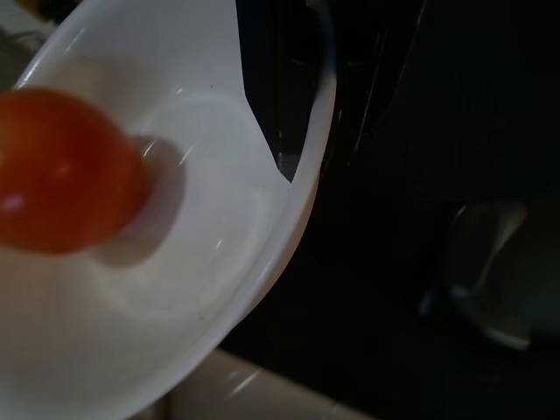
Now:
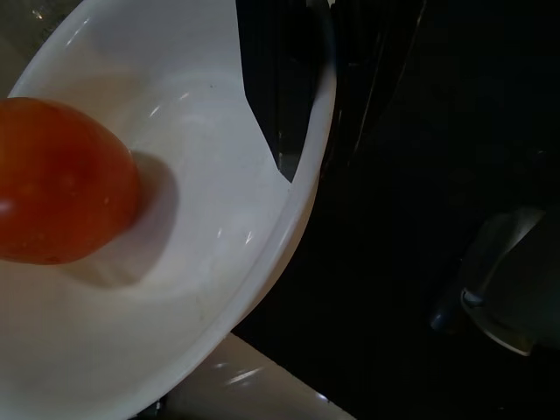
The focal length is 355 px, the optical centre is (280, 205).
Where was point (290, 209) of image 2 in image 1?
moved
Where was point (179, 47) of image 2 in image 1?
out of view
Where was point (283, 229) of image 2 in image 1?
moved
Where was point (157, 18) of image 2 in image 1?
out of view
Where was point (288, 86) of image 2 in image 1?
on the gripper
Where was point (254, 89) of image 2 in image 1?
on the gripper
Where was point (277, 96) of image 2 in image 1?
on the gripper
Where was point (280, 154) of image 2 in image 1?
on the gripper
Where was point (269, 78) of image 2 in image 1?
on the gripper
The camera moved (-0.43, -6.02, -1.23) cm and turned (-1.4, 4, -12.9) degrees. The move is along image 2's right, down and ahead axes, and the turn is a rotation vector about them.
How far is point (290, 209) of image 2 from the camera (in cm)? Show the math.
In image 1: it moved, so can't triangulate
Depth ≈ 7.2 cm
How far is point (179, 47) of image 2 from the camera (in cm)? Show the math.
In image 1: out of view, so can't triangulate
Depth ≈ 15.3 cm
